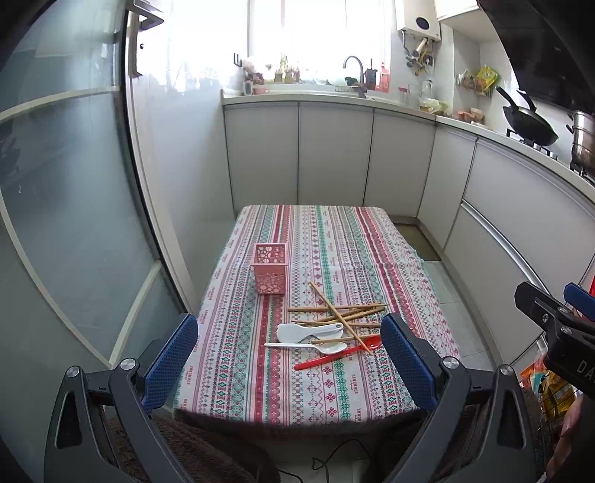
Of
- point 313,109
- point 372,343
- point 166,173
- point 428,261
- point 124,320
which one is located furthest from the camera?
point 428,261

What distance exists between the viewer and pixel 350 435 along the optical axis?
1.146 feet

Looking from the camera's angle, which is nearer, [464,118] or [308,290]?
[308,290]

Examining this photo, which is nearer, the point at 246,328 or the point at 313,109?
the point at 246,328

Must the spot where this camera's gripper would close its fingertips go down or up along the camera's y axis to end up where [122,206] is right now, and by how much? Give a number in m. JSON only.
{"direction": "up", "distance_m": 0.112}

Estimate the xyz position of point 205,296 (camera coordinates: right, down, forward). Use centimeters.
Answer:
(-20.9, 11.2, 52.6)

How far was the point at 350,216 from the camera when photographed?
85.7 cm

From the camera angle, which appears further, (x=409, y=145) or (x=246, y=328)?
(x=409, y=145)

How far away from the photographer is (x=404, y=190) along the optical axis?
1.264 meters

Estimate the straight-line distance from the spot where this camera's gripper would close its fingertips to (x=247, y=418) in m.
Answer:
0.314

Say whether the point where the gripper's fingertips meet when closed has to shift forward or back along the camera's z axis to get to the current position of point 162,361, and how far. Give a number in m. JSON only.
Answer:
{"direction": "back", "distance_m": 0.057}

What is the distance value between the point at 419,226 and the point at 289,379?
54.06 inches

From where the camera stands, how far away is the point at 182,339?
0.303 feet

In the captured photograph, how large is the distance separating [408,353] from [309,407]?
331mm

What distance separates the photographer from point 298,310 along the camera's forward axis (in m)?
0.500

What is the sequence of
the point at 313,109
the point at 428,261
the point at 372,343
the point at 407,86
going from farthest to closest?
the point at 407,86 > the point at 428,261 > the point at 313,109 > the point at 372,343

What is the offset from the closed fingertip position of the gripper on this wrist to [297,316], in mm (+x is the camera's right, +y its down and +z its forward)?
(15, 110, 359)

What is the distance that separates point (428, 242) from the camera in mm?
1276

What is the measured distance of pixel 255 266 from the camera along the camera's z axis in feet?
1.562

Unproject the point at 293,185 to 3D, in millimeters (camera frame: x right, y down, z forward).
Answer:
(14, -378, 1283)

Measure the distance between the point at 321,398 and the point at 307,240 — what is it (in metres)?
0.485

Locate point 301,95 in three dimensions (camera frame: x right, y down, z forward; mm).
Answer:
(54, -791, 968)

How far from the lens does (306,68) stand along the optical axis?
131.7cm

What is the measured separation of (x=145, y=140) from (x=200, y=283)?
0.695 meters

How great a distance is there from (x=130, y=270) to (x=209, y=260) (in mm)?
685

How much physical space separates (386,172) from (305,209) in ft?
2.178

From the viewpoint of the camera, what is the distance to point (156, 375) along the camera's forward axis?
0.067 meters
